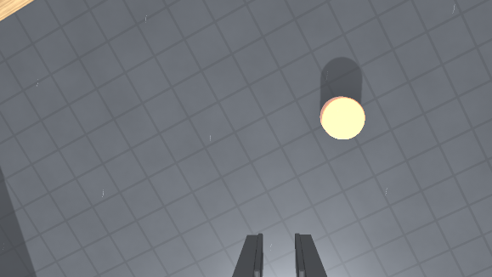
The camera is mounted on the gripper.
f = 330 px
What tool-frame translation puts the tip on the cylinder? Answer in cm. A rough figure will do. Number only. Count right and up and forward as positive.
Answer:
[8, 2, 26]
